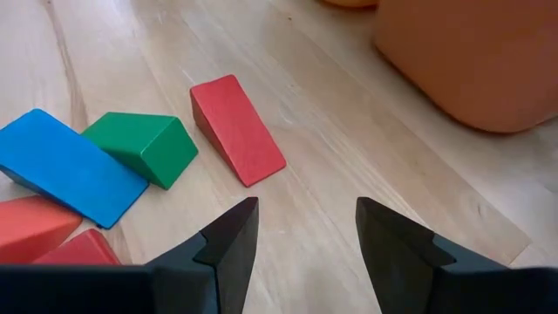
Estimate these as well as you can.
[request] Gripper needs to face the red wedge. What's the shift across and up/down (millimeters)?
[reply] 36mm left and 14mm up
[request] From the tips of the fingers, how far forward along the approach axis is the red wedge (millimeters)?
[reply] 61mm
